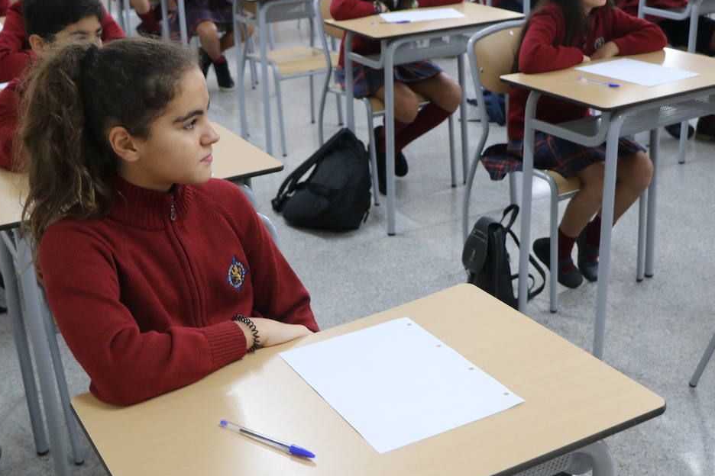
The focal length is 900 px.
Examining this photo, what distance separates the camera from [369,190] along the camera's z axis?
344cm

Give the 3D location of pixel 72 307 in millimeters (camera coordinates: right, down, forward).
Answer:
(-376, 92, 1198)

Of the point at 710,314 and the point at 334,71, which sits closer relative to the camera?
the point at 710,314

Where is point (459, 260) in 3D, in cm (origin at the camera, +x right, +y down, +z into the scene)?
(35, 8, 311)

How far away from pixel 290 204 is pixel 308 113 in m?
1.55

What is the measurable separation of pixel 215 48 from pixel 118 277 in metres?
4.18

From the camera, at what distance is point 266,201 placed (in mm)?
3721

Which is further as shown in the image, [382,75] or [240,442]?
[382,75]

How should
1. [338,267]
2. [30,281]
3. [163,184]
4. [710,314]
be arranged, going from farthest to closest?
1. [338,267]
2. [710,314]
3. [30,281]
4. [163,184]

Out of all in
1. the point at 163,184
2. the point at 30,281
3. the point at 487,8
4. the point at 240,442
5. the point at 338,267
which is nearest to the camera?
the point at 240,442

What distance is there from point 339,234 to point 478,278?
1.12 metres

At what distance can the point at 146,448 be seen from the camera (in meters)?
1.07

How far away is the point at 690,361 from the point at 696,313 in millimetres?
287

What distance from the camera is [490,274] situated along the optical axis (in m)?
2.34

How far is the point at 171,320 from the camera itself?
4.37 feet

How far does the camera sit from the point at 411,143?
13.8ft

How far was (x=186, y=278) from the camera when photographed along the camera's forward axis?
134 centimetres

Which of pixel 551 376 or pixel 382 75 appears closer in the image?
pixel 551 376

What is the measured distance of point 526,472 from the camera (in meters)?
1.03

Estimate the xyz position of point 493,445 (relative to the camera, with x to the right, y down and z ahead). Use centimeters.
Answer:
(16, 24, 103)

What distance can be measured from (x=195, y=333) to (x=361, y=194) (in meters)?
2.22

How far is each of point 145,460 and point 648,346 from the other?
180cm

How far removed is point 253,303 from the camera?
4.83 feet
